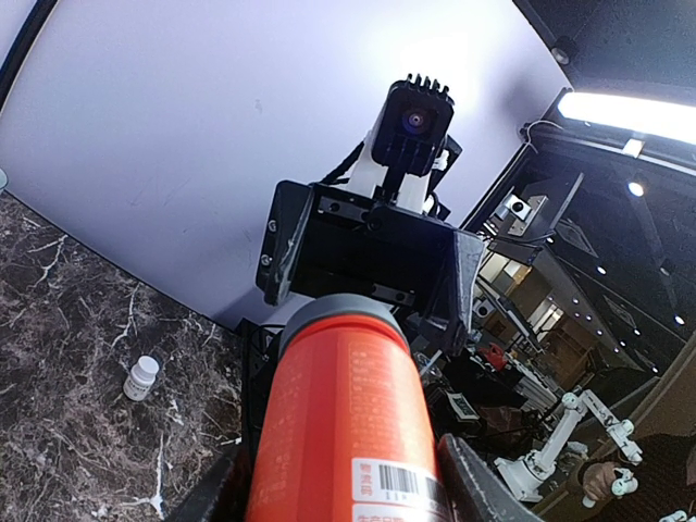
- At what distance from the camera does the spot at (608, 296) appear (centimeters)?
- Looks like 447.9 centimeters.
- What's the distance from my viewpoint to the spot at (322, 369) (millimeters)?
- Its depth is about 101 millimeters.
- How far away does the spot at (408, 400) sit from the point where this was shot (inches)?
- 3.8 inches.
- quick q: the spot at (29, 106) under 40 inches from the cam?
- Yes.
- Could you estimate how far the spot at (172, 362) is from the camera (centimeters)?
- Around 53.0 centimeters.
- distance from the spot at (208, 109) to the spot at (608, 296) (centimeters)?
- The distance is about 575.3 centimeters.
